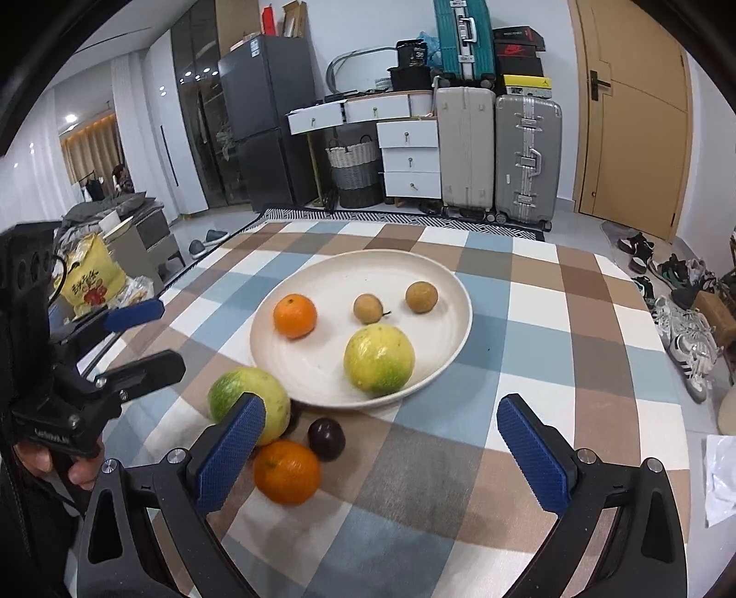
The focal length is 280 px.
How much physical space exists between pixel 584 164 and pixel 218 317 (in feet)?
7.907

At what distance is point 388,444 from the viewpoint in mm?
196

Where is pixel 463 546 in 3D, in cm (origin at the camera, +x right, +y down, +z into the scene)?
(5.2, 14.4, 13.0)

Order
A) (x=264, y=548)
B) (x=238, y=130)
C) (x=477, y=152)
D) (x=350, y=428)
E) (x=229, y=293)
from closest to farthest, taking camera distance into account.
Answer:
(x=264, y=548) < (x=350, y=428) < (x=229, y=293) < (x=477, y=152) < (x=238, y=130)

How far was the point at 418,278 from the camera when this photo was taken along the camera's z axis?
329mm

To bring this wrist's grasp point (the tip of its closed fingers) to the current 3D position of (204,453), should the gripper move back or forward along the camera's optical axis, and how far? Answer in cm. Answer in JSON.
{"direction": "back", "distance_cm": 6.5}

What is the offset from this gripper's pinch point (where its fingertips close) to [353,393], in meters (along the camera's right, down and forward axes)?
(-0.024, 0.025, 0.099)

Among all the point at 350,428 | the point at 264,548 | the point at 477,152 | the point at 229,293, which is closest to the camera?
the point at 264,548

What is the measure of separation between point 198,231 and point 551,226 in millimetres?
3229

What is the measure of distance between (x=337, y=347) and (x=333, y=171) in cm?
201.9

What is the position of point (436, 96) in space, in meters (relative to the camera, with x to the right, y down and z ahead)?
(0.316, -1.283, 1.234)

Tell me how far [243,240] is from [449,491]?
58.6 cm

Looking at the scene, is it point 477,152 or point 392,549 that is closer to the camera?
point 392,549

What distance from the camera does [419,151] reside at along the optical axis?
5.059 feet

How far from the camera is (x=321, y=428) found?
0.602ft

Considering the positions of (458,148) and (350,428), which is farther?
(458,148)

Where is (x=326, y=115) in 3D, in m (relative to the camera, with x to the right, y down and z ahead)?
(-0.374, -1.378, 1.529)

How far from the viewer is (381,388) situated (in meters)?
0.196

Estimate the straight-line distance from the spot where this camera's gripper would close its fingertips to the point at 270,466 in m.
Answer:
0.093

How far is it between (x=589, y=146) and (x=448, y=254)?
2.118 m

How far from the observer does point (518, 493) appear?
5.90 inches

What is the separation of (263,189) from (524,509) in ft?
8.721

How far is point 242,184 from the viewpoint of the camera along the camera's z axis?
2.407 m

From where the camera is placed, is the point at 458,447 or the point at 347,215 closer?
the point at 458,447

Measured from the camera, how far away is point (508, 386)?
218 millimetres

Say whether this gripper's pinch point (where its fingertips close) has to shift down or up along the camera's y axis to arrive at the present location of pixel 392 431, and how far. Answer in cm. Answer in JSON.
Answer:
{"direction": "down", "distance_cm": 4.9}

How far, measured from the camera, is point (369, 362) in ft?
0.640
